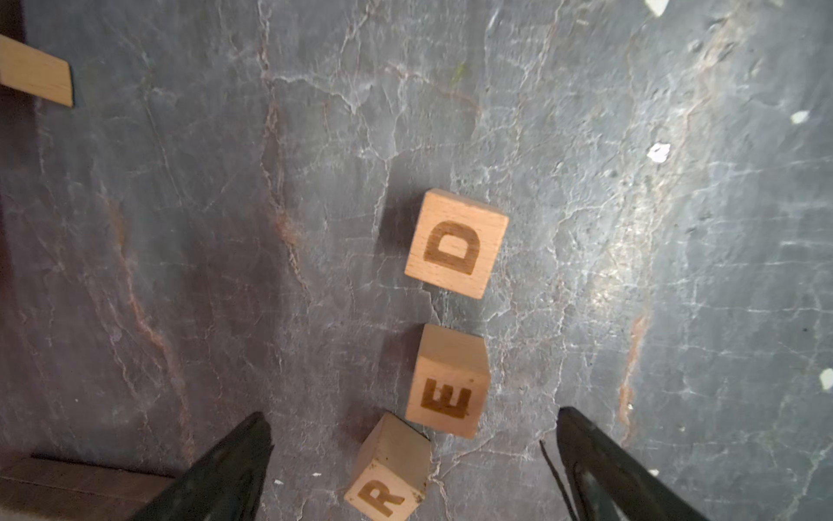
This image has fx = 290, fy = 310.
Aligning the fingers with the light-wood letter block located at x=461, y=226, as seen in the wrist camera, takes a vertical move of 5cm up.
